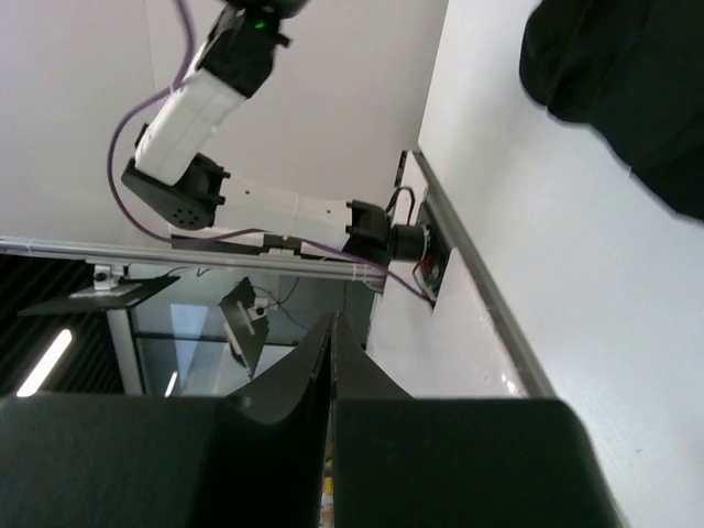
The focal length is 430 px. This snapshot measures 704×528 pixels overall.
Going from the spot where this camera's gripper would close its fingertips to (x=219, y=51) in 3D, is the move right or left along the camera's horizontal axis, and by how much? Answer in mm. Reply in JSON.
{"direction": "left", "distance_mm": 119}

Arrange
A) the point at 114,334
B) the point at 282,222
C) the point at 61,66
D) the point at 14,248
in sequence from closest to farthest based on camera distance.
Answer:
the point at 282,222 → the point at 61,66 → the point at 14,248 → the point at 114,334

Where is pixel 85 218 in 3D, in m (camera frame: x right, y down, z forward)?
(-0.625, -0.122, 0.998)

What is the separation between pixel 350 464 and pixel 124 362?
4977 millimetres

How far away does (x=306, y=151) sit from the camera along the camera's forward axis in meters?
0.950

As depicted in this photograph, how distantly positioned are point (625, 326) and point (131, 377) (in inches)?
195.98

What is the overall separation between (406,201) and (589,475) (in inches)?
35.19

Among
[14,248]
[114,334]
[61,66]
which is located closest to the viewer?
[61,66]

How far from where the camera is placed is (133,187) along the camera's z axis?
524 mm

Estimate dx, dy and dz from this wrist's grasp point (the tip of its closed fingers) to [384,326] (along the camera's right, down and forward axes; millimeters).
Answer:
(84, 119, 901)

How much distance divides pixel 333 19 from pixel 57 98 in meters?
0.577

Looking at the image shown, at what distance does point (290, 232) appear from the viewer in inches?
24.93

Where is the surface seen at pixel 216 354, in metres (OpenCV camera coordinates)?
(-1.394, 0.861, 4.400)

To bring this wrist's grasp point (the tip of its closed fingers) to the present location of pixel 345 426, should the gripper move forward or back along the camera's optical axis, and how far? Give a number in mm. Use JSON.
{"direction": "back", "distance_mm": 117}

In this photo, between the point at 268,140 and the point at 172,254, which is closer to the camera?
the point at 268,140

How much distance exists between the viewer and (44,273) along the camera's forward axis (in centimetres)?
304.7

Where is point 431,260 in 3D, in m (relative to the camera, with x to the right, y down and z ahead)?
(0.125, -0.016, 0.682)

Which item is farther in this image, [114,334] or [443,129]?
[114,334]

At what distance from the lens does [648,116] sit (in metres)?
0.192

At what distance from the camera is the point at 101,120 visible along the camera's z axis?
888 millimetres

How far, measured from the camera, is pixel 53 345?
10.223ft

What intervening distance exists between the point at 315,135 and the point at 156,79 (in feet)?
1.093

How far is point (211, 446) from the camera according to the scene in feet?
0.105

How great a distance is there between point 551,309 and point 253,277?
0.925 metres

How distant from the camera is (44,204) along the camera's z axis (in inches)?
38.37

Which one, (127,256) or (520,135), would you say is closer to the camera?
(520,135)

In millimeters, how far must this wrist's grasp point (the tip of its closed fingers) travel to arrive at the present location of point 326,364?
52
